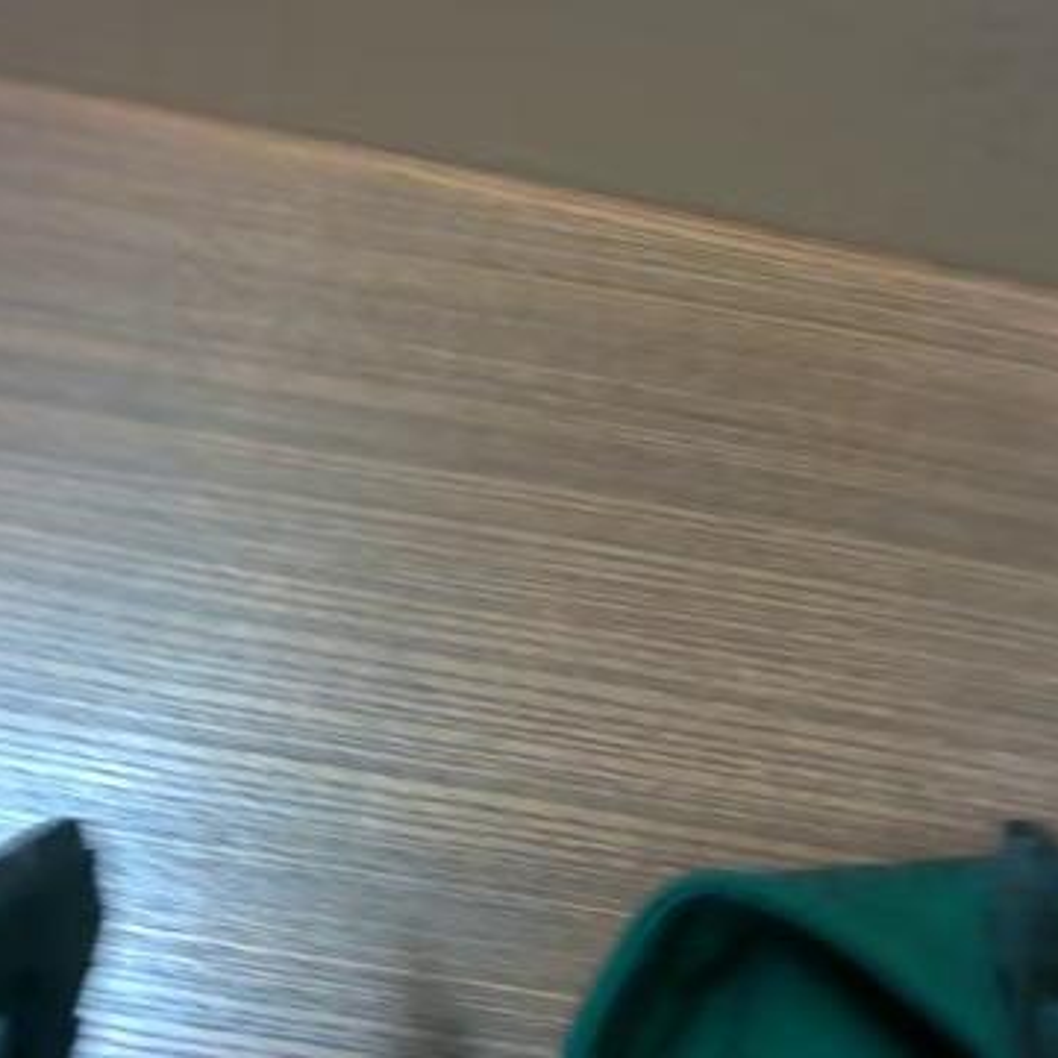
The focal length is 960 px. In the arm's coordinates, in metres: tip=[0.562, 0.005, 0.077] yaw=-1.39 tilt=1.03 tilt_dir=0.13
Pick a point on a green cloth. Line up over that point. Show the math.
Green cloth: pixel (780, 965)
Spot straight below the gripper: (500, 987)
Offset right in the image ≈ 0.051 m
Offset up in the image ≈ 0.004 m
Image right, in the arm's axes = (cos(yaw), sin(yaw)) = (cos(-1.39), sin(-1.39)) = (0.180, -0.984)
Image up, in the arm's axes = (-sin(yaw), cos(yaw)) = (0.984, 0.180)
Move = offset right · image right + offset up · image up = 0.051 · (0.180, -0.984) + 0.004 · (0.984, 0.180) = (0.013, -0.049) m
New position = tip + move = (0.562, 0.005) + (0.013, -0.049) = (0.575, -0.044) m
Distance to move = √(0.013² + (-0.049)²) = 0.051 m
Lined up before the move (within 0.02 m)? 0.051 ≥ 0.02, so no
